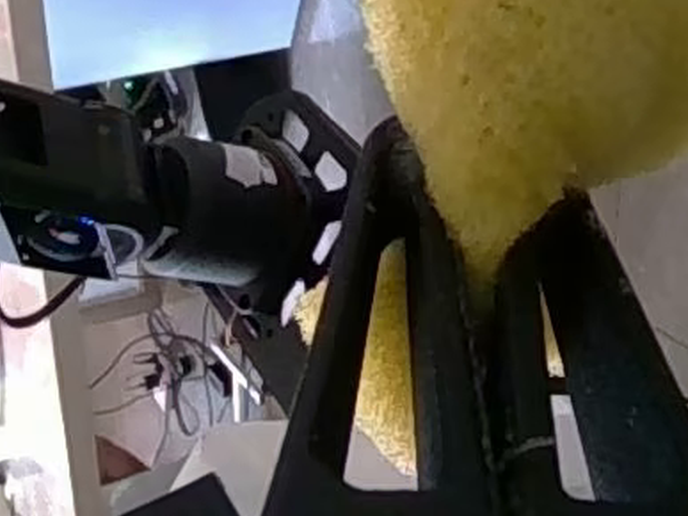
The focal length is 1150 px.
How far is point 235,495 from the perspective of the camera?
0.372 metres

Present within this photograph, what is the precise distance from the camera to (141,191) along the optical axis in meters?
0.639

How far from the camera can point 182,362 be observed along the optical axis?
12.163 feet

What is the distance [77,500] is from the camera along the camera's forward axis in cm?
156.4

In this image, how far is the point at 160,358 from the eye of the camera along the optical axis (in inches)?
151.12

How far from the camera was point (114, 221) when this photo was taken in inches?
24.69
